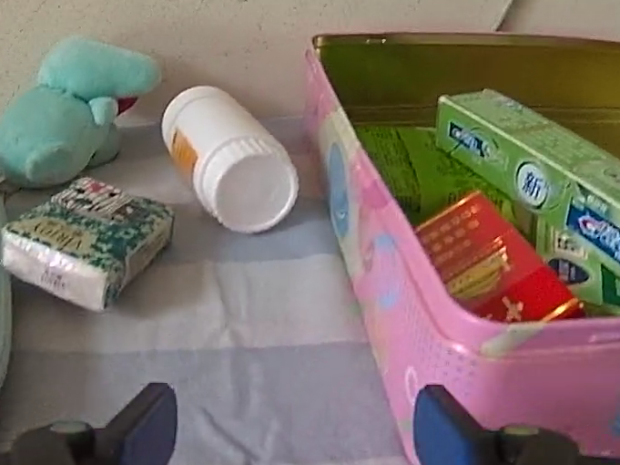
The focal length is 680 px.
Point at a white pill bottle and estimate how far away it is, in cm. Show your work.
Position in the image: (241, 174)
Opposite edges: (194, 191), (263, 126)
Span in pixels = sqrt((263 - 194)**2 + (191 - 126)**2) = 95 px
Actual span ~ 4.8 cm
Depth = focal length * actual span / span in pixels = 680 * 4.8 / 95 = 34.4 cm
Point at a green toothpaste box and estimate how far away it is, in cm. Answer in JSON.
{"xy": [594, 207], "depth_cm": 27.7}
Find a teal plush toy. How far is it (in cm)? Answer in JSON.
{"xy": [59, 129], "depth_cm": 36.6}
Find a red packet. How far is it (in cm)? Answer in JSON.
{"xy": [489, 268], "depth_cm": 25.6}
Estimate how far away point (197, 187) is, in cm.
34.2
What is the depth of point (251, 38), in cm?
46.2
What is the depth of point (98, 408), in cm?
24.9
